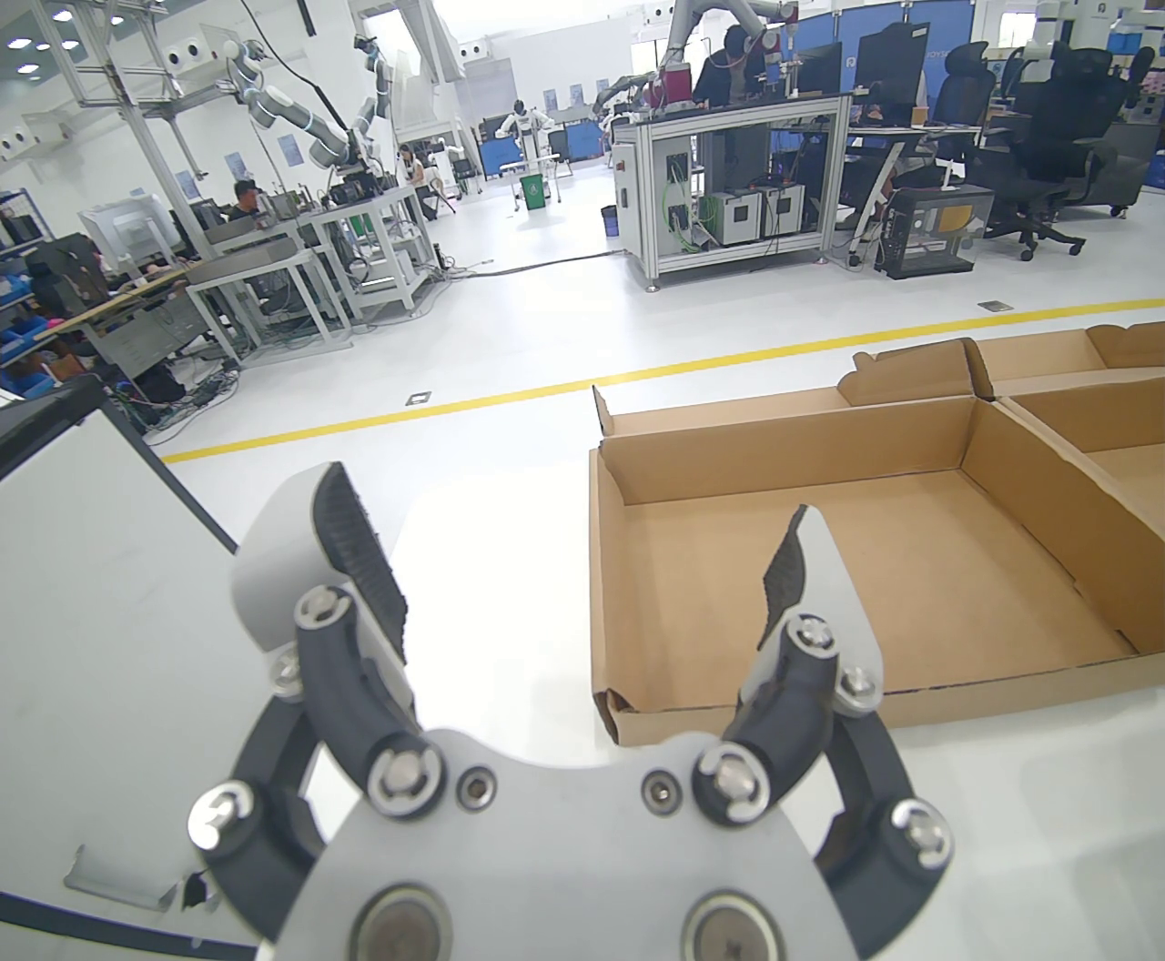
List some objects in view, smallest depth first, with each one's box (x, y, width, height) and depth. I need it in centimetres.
open brown cardboard box: [591, 396, 574, 348], 28.1 cm
black office chair: [931, 41, 65, 122], 216.0 cm
black computer monitor: [855, 23, 75, 103], 220.0 cm
white metal workbench: [613, 94, 238, 196], 245.9 cm
black computer monitor: [796, 42, 47, 54], 251.8 cm
blue partition panel: [794, 13, 42, 39], 262.1 cm
white control box: [760, 184, 45, 54], 270.3 cm
white metal workbench: [187, 248, 164, 120], 310.4 cm
green bin: [521, 173, 25, 37], 535.7 cm
blue partition panel: [565, 120, 38, 41], 551.9 cm
blue partition panel: [480, 137, 42, 40], 581.5 cm

